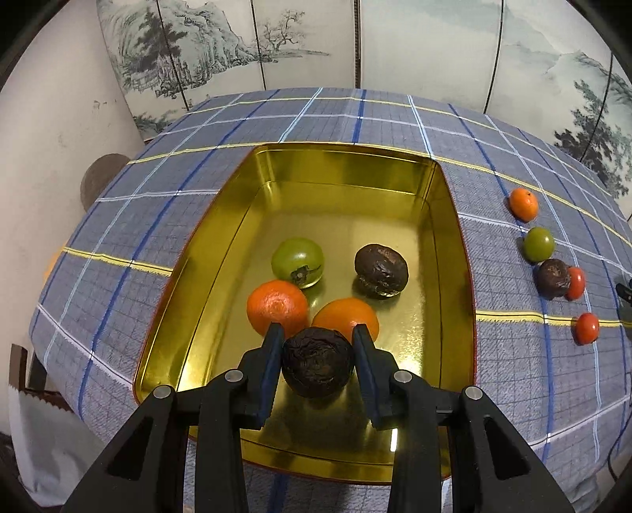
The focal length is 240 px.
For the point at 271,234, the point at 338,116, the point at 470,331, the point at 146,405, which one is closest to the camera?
the point at 146,405

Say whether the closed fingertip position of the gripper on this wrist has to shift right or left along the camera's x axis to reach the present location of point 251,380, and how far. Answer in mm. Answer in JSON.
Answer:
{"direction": "left", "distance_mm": 23}

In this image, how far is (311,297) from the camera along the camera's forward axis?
17.2cm

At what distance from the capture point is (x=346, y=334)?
0.127 m

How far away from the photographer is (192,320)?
6.00 inches

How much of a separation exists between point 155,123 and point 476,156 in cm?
167.4

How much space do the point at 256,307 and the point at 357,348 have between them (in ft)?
0.216

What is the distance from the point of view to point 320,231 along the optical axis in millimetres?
205

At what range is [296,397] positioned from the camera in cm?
13.4

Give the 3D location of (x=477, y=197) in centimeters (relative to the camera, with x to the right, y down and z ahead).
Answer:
(18.4, -8.0, 22.6)

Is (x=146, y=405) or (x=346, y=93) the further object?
(x=346, y=93)

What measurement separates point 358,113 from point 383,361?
41.0 cm

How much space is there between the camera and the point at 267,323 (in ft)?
0.447

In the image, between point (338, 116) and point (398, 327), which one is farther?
point (338, 116)

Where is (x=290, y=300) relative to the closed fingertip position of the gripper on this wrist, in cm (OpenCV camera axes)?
(-1.5, -1.5, 1.0)

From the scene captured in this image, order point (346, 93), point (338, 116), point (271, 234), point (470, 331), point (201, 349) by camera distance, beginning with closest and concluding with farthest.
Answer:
point (470, 331) → point (201, 349) → point (271, 234) → point (338, 116) → point (346, 93)

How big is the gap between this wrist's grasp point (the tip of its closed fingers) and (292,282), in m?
0.036

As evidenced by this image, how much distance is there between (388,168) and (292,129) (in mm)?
195

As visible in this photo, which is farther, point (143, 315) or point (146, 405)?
point (143, 315)

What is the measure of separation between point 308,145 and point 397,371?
0.646 feet

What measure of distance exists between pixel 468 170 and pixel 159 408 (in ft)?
1.195

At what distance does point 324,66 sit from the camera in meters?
0.680

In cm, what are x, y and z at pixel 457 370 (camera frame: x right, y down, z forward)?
(7.8, 5.7, 10.9)

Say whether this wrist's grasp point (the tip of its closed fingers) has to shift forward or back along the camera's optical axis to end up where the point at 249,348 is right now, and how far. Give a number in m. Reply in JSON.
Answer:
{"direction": "forward", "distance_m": 0.022}

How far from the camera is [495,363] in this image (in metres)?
0.131

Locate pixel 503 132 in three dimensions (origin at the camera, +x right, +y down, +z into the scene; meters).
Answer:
(0.409, -0.296, 0.350)

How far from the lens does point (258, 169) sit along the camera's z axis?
22.0 cm
